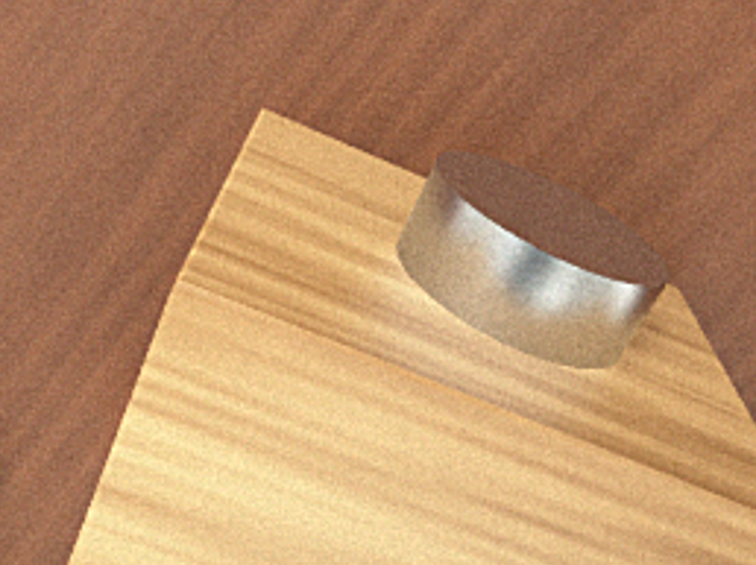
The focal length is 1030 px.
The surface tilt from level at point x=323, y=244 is 90 deg.
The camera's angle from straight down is 24 deg.
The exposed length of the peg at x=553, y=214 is 11 mm.
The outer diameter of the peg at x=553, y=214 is 30 mm.
